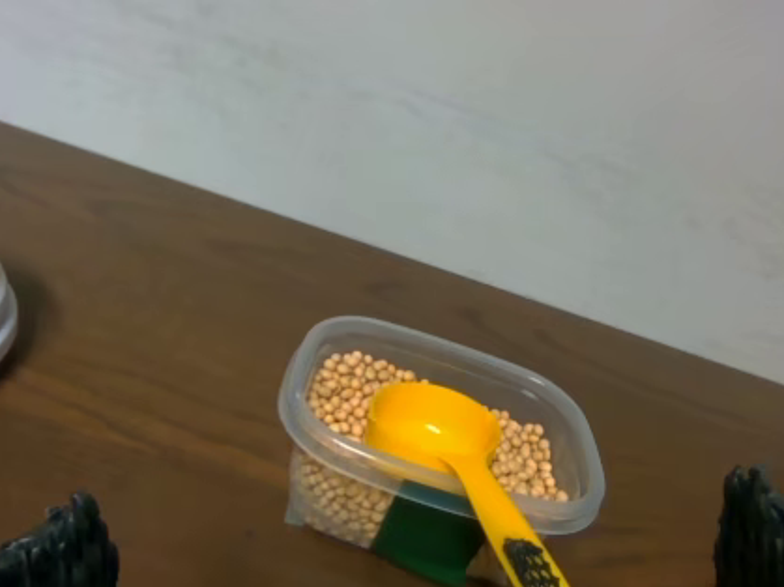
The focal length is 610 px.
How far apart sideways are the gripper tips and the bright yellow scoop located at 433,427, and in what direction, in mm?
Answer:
15 millimetres to the right
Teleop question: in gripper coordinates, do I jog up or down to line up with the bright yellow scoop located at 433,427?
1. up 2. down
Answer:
2
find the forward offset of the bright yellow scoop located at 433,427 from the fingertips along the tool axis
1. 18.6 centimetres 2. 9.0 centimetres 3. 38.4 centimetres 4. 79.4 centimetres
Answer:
1
